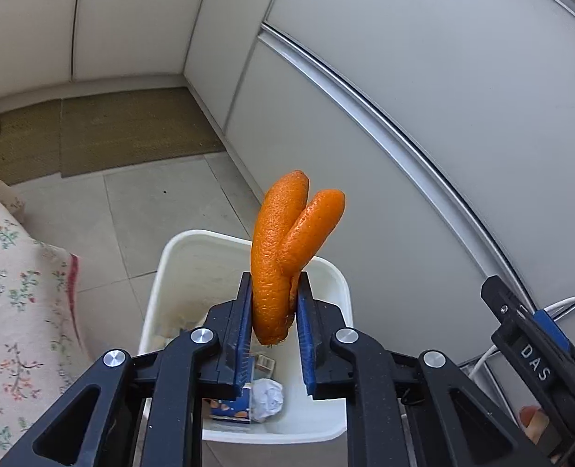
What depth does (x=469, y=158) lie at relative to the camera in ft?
0.950

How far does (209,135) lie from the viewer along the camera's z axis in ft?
2.742

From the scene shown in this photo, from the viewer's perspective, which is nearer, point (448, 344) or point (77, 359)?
point (77, 359)

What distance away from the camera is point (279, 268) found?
0.346 feet

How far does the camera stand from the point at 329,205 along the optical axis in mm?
113

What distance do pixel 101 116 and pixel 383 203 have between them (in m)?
0.836

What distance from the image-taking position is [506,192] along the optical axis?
0.861ft

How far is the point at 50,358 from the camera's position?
0.570 ft

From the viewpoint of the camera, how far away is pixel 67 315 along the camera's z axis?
25.3 cm

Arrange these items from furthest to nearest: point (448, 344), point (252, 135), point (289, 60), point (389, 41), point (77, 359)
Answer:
point (252, 135)
point (289, 60)
point (448, 344)
point (389, 41)
point (77, 359)

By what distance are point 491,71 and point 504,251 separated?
0.710ft

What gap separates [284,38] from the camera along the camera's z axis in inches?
18.00

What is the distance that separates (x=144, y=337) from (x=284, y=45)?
532 millimetres

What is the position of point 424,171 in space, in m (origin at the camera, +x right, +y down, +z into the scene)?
(0.184, -0.080, 0.344)

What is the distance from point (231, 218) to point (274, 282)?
604mm

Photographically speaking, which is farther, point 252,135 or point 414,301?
point 252,135

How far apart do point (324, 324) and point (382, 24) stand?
1.358ft

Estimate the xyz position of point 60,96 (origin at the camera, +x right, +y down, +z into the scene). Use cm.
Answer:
(-75.2, -44.0, 64.2)

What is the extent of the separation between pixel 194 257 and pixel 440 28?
0.428 m

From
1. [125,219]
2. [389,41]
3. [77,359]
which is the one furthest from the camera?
[125,219]

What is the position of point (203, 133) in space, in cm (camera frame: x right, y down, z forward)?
(-26.2, -31.1, 83.1)

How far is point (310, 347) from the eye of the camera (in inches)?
2.95

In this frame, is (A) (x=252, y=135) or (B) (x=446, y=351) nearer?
(B) (x=446, y=351)
